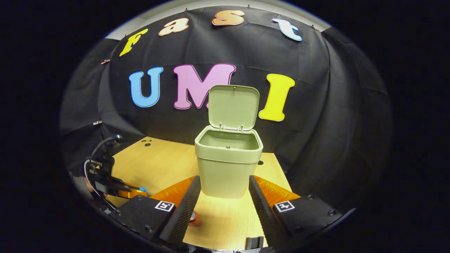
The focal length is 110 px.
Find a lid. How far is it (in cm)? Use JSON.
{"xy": [233, 98], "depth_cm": 41.5}
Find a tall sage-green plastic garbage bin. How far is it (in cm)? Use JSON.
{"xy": [229, 144], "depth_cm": 51.6}
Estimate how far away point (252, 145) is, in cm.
42.8
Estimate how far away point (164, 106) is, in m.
0.63
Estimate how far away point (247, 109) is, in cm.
43.0
